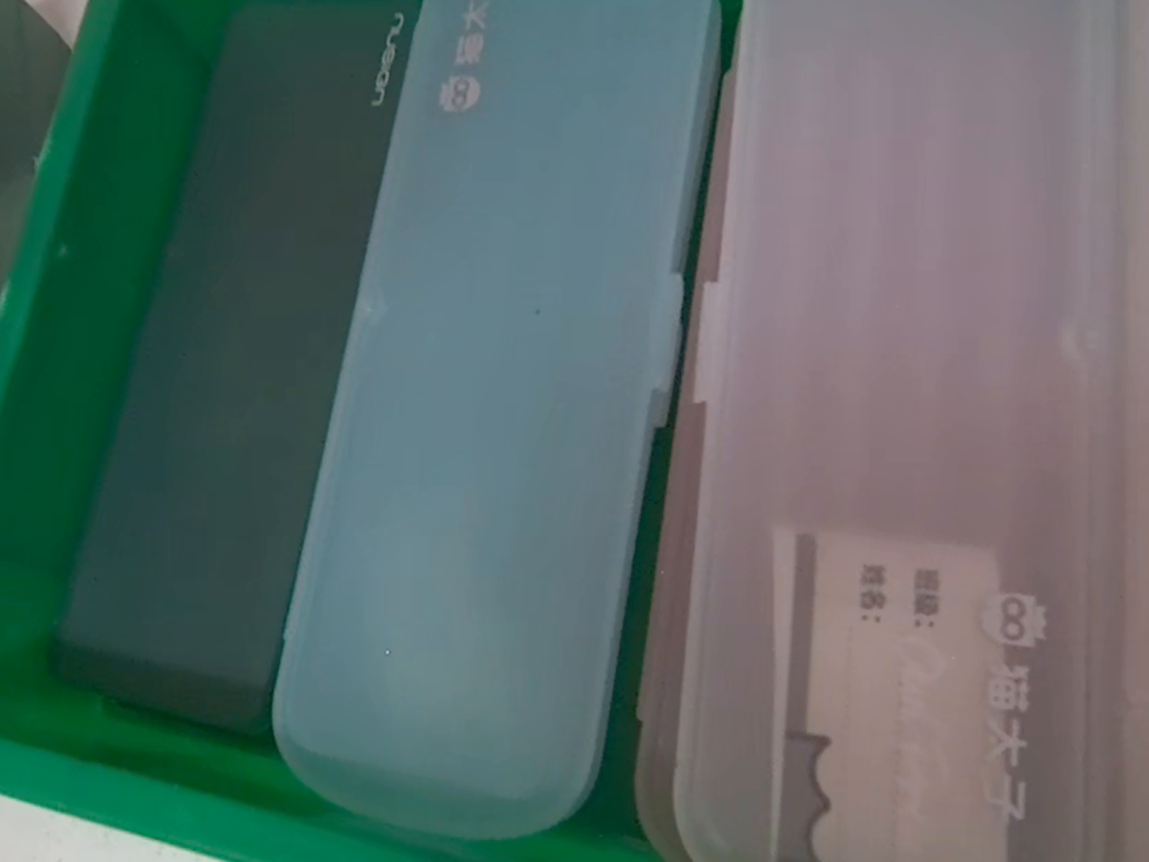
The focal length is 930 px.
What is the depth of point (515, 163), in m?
0.233
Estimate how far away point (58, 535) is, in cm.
25.0
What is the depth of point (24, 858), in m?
0.270
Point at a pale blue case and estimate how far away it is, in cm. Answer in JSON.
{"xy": [503, 393], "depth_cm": 22.1}
